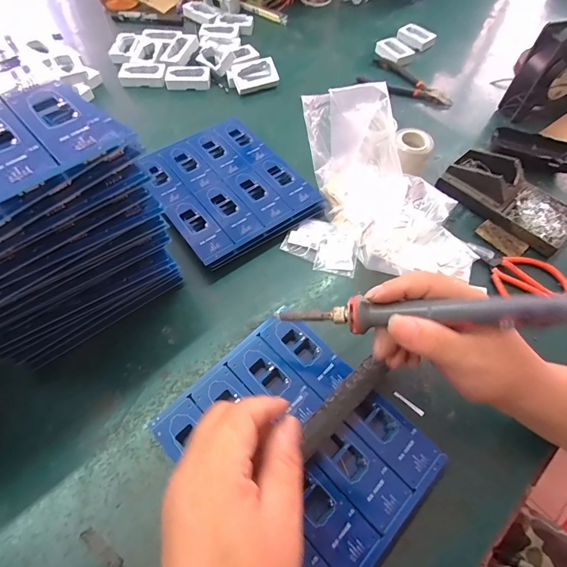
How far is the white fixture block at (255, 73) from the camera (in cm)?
56.4
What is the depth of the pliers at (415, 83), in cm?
57.9
